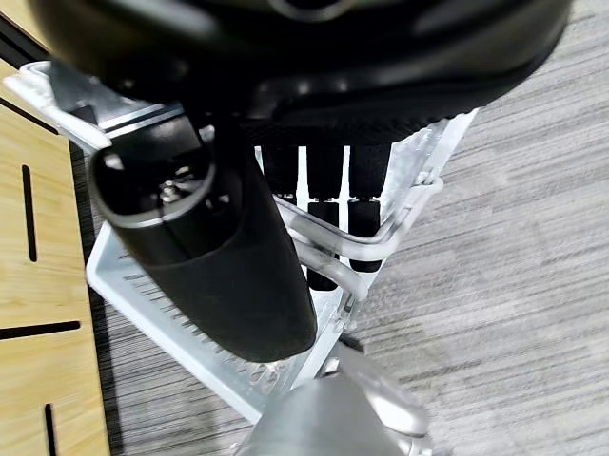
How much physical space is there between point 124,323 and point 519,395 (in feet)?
2.646

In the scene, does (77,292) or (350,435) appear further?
(77,292)

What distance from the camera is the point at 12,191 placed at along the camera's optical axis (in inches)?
19.50

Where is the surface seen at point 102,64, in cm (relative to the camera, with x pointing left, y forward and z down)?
(3.1, 4.4, -2.6)

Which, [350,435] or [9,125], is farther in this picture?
[9,125]

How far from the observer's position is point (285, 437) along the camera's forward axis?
0.158 metres

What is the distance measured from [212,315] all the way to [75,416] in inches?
24.69

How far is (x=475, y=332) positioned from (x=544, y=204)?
28.5 cm

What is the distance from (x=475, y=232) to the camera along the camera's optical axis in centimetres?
57.1

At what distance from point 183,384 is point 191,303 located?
2.170 ft

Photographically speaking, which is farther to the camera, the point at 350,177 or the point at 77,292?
the point at 77,292

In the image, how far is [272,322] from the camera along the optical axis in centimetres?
7.3

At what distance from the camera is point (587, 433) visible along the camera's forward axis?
0.483 m

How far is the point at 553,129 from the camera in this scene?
22.82 inches

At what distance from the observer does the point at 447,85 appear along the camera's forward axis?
50mm

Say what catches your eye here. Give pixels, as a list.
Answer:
- basket handle (365, 251)

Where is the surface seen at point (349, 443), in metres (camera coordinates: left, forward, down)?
(-0.028, 0.174, 0.126)

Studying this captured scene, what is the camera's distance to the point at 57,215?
0.571 m
